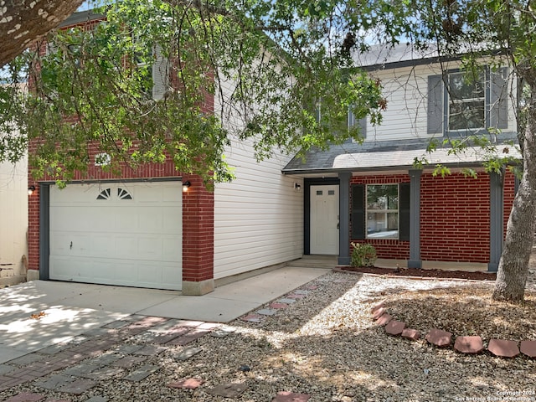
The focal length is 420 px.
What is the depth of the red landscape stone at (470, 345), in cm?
464.1
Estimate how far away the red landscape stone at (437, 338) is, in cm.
489.1
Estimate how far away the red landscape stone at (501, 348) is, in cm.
448.4
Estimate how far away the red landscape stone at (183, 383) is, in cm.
404.7
